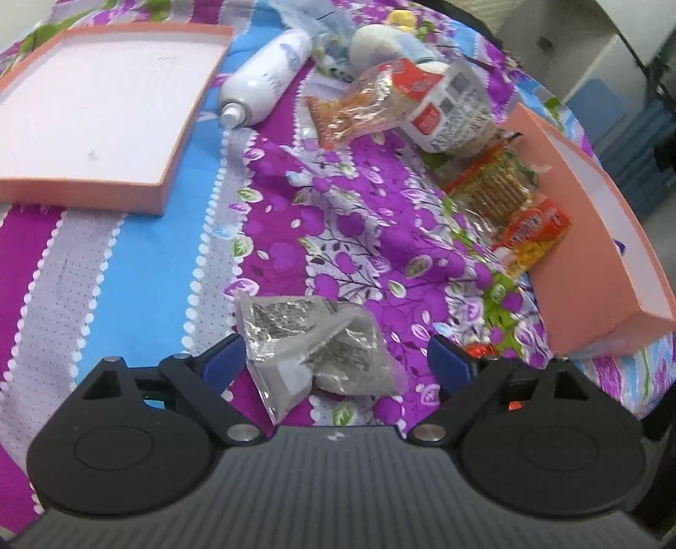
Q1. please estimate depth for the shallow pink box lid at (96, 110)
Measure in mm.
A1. Roughly 227 millimetres.

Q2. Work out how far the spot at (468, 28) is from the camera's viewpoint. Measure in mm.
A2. Roughly 540 millimetres.

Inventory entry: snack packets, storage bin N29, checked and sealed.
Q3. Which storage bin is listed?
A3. The listed storage bin is N29.

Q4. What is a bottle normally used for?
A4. Holding liquids

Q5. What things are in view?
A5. Pink box parts, a white bottle, plastic packets, a soft toy, patterned fabric and gripper fingers

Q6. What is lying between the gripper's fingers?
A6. A crinkled, clear-and-grey plastic packet

